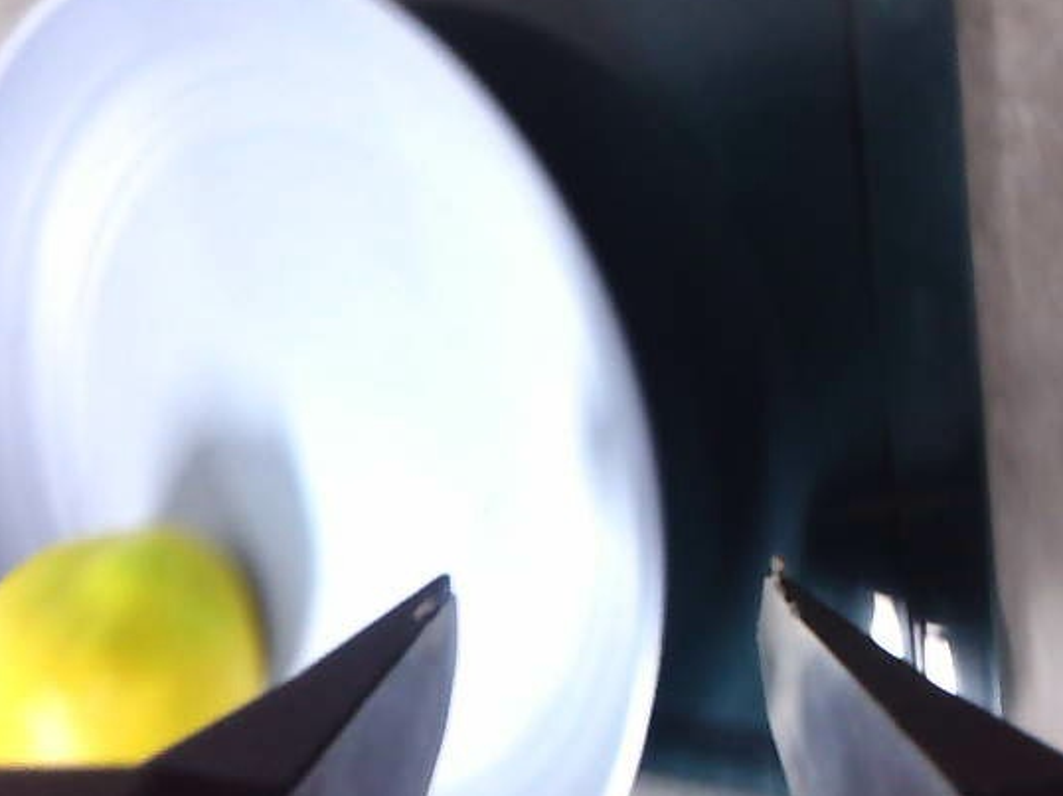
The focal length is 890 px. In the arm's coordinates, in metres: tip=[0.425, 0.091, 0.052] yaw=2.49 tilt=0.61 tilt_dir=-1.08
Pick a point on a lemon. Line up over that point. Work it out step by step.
Lemon: pixel (99, 646)
Where the gripper would land: (645, 623)
Offset right in the image ≈ -0.105 m
Offset up in the image ≈ -0.019 m
Image right, in the arm's axes = (cos(yaw), sin(yaw)) = (cos(2.49), sin(2.49)) = (-0.795, 0.606)
Image up, in the arm's axes = (-sin(yaw), cos(yaw)) = (-0.606, -0.795)
Move = offset right × image right + offset up × image up = -0.105 × (-0.795, 0.606) + (-0.019) × (-0.606, -0.795) = (0.095, -0.049) m
Target = tip + move = (0.425, 0.091) + (0.095, -0.049) = (0.520, 0.042) m
Distance to move = √(0.095² + (-0.049)²) = 0.107 m
Already lined up (within 0.02 m)? 0.107 ≥ 0.02, so no
